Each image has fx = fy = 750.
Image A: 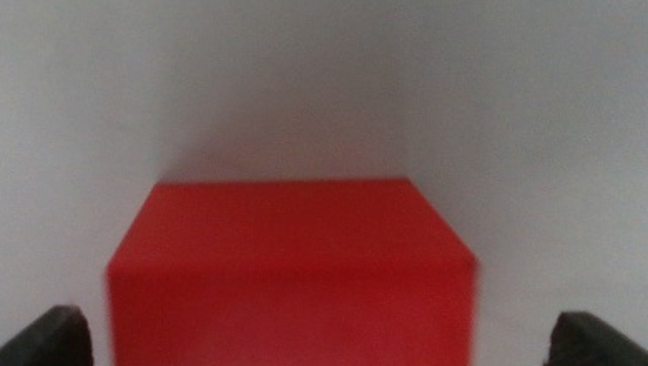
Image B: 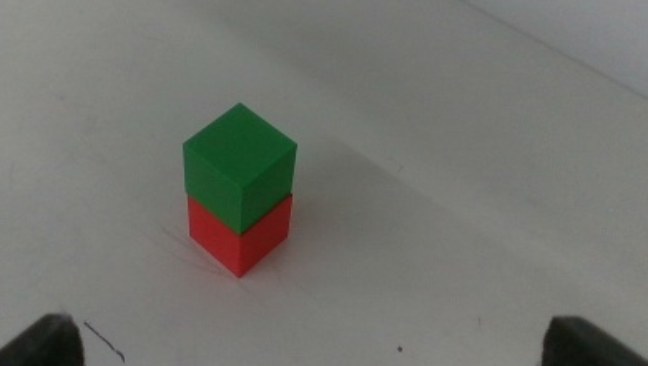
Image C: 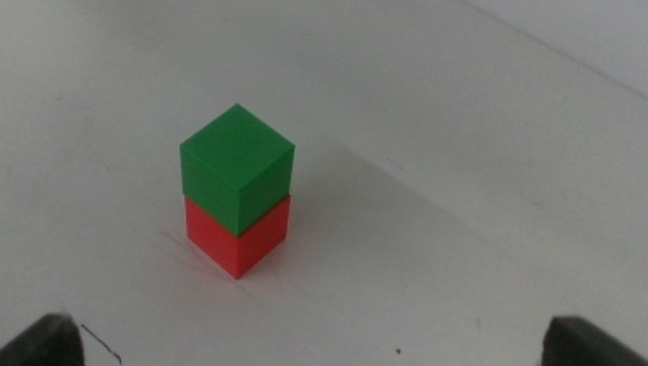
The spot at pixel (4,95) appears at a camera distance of 22.9 in.
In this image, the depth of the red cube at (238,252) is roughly 19.3 in.
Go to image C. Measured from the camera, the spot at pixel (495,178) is 23.7 in away.
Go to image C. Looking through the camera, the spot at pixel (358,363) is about 19.3 in away.
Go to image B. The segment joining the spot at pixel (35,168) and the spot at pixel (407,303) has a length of 11.3 in.
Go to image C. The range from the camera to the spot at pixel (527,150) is 24.5 in.
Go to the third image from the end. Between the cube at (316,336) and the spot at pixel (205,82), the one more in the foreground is the cube at (316,336).
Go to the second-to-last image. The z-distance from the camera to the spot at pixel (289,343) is 19.4 in.
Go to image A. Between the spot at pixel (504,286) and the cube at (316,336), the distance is 2.9 in.
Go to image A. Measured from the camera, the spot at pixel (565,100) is 6.4 in away.
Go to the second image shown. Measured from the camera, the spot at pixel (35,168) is 21.5 in away.
